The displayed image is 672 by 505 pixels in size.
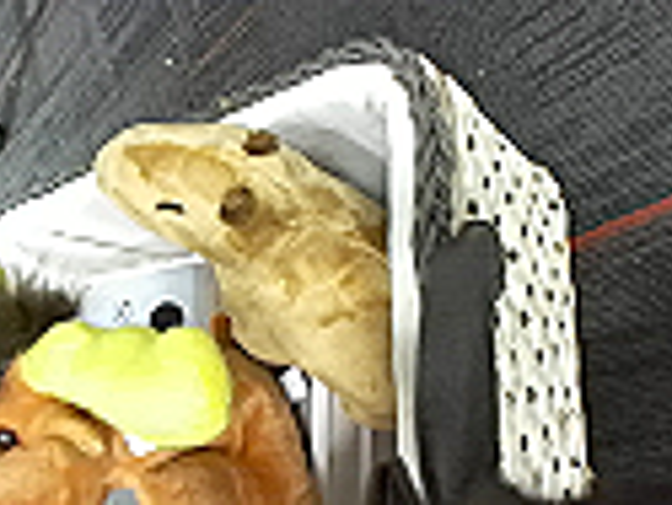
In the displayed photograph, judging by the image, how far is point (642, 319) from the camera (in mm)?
263

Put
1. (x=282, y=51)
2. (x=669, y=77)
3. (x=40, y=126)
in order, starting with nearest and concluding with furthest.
(x=669, y=77) → (x=282, y=51) → (x=40, y=126)

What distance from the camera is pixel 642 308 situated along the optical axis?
0.864 feet

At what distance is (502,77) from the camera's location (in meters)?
0.32

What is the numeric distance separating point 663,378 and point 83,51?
75.9 cm

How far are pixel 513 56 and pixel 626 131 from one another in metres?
0.09

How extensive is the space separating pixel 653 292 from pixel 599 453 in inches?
4.00

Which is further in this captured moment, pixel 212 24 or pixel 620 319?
pixel 212 24

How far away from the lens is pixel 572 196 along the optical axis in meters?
0.29

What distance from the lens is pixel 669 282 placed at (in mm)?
256

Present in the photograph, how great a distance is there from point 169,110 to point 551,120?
418 mm

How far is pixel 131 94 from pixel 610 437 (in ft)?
1.98

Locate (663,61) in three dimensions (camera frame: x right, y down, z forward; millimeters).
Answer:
(188, -109, 263)

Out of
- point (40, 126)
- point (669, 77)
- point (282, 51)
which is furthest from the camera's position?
point (40, 126)

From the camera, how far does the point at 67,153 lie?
67.5 centimetres

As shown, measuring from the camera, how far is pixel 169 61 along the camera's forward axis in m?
0.55

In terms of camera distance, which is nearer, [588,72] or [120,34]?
[588,72]

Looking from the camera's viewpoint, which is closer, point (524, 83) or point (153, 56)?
point (524, 83)

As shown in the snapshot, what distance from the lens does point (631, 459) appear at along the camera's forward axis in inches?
10.37

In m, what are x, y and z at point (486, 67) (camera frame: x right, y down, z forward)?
(0.106, -0.130, 0.327)

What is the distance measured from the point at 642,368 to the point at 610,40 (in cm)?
19.6

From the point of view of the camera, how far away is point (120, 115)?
1.962ft

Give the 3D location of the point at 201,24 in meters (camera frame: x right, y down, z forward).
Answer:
(-0.147, -0.250, 0.518)
